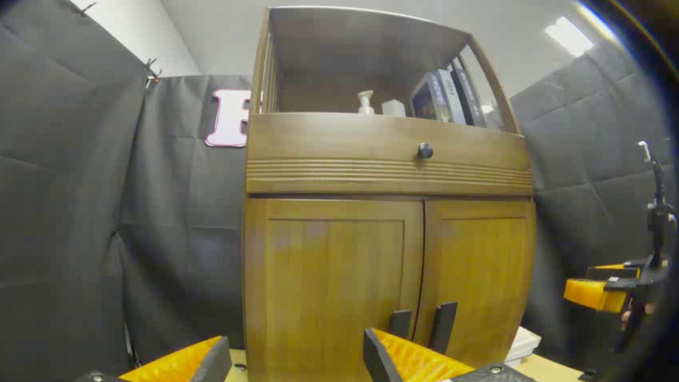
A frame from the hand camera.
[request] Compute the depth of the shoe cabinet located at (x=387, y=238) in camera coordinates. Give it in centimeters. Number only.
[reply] 40.9
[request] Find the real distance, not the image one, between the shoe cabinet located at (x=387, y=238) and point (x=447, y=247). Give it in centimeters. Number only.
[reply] 11.7
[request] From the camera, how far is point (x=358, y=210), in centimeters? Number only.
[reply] 40.9
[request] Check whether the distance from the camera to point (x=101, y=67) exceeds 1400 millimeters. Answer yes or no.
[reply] No.
